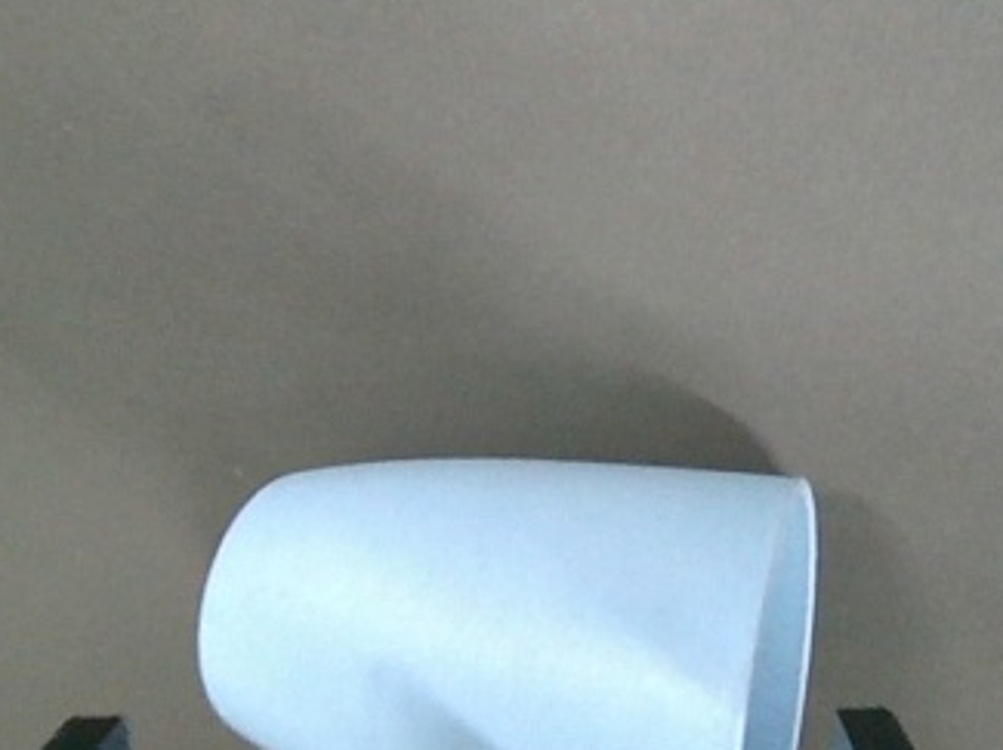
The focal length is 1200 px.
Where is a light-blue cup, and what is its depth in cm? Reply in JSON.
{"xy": [541, 662], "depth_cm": 17.9}
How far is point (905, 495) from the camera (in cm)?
23.6
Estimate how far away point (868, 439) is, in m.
0.23
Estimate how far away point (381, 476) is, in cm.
22.5
